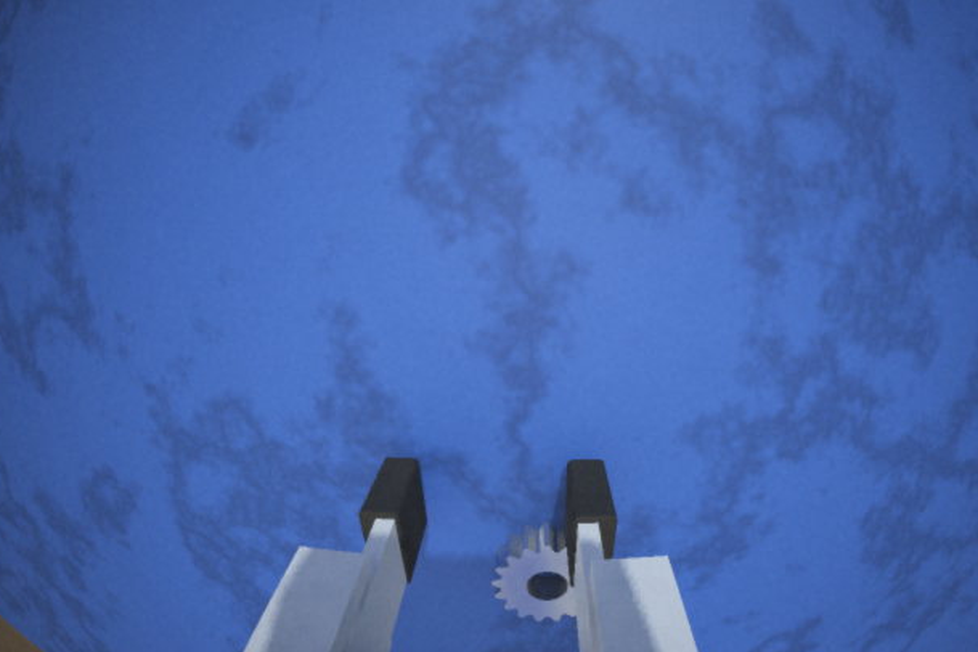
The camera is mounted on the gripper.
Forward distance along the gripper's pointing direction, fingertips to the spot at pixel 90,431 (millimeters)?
6 millimeters.

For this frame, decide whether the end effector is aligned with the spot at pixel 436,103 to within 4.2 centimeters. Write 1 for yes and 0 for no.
0

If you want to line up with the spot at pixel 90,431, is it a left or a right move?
Left.

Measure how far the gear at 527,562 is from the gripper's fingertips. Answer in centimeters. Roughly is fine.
2 centimeters.

